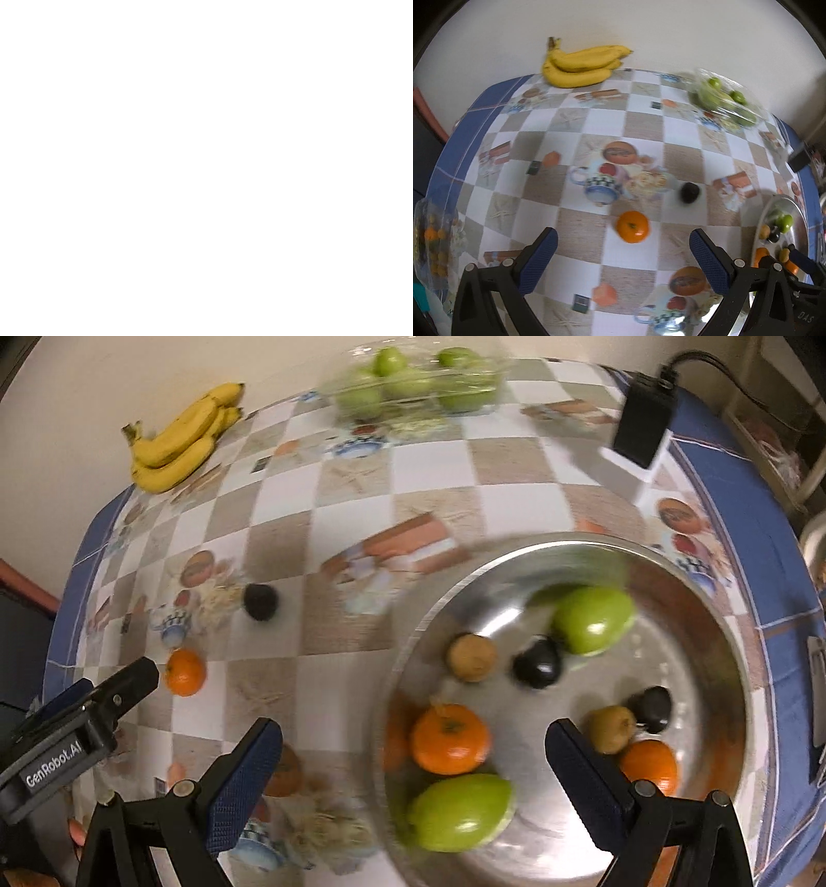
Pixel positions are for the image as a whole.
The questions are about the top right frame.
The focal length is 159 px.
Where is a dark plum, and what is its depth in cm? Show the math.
Pixel: (689, 192)
Edge pixels: (682, 203), (695, 184)
Span in the image = √((695 − 682)² + (203 − 184)²) = 23 px
Real span ≈ 2.9 cm
Depth = focal length × real span ÷ span in the image = 159 × 2.9 ÷ 23 = 20.0 cm
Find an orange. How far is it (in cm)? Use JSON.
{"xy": [632, 226], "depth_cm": 15.9}
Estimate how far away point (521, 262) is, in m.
0.063
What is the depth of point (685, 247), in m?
0.175
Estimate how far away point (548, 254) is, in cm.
8.7
